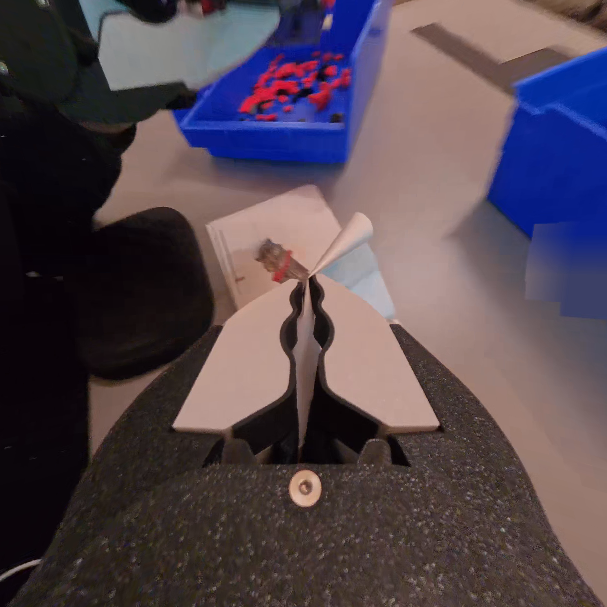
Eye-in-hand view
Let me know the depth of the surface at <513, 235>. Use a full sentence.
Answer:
From the viewpoint of this photo, the surface at <513, 235> is 0.255 m away.
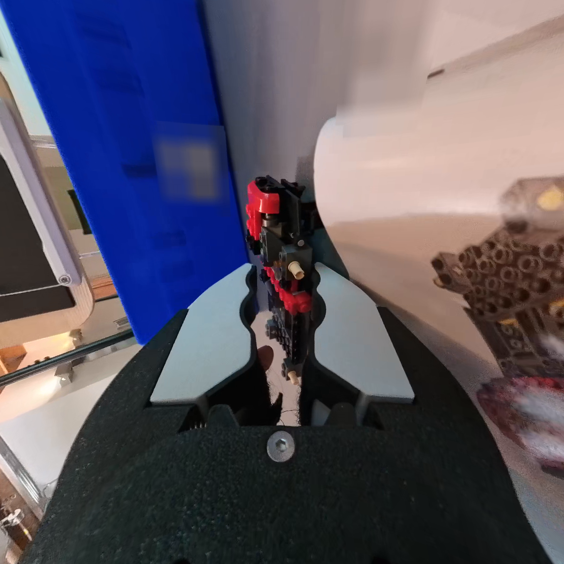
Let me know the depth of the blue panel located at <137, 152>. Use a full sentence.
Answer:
From the viewpoint of this photo, the blue panel located at <137, 152> is 0.147 m away.
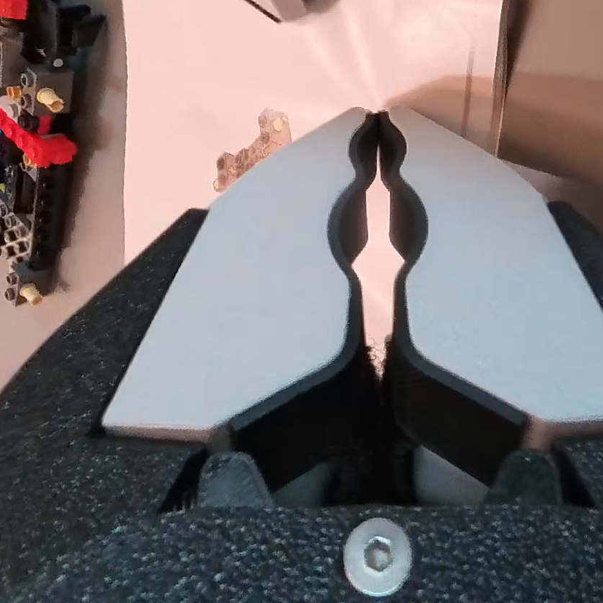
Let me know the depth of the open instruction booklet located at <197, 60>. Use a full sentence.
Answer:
From the viewpoint of this photo, the open instruction booklet located at <197, 60> is 0.172 m away.
